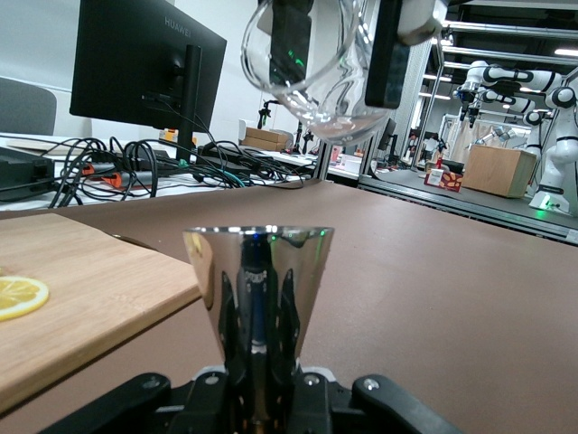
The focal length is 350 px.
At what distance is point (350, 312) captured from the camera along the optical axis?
0.366m

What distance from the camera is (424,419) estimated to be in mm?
95

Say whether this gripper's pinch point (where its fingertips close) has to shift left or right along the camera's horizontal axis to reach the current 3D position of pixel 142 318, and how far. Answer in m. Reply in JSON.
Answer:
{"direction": "left", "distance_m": 0.104}

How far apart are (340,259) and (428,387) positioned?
0.265m

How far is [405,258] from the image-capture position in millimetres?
595

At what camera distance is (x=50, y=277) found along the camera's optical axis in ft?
0.929

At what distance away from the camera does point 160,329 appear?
0.899ft

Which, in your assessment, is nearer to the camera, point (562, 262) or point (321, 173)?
point (562, 262)

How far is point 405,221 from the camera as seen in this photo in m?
0.910

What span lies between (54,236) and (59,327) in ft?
0.560

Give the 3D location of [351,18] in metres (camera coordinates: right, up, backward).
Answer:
(0.046, 0.155, -0.267)

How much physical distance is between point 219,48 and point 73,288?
3.539ft

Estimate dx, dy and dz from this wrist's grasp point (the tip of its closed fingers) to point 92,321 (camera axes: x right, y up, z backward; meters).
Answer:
(-0.130, -0.008, -0.079)

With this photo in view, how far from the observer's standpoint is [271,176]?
1.186m

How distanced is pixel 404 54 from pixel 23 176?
0.533 meters

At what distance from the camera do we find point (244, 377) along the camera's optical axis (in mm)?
110

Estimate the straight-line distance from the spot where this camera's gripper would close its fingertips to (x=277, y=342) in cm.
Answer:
6.1

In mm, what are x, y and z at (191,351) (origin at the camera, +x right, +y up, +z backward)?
(-75, -97, -258)

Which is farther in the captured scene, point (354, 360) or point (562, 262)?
point (562, 262)

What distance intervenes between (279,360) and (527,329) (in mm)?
422

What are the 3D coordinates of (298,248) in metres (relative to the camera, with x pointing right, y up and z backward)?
(0.002, -0.008, -0.106)

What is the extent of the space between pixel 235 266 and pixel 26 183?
55.1 centimetres

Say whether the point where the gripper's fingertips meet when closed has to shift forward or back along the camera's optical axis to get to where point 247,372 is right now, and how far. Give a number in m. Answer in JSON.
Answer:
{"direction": "back", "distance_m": 0.056}

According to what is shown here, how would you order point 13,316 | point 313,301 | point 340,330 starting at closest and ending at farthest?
point 313,301
point 13,316
point 340,330

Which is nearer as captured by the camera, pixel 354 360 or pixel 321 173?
pixel 354 360

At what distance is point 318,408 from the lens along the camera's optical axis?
0.096 metres

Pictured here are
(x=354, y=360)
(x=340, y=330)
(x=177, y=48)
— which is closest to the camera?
(x=354, y=360)
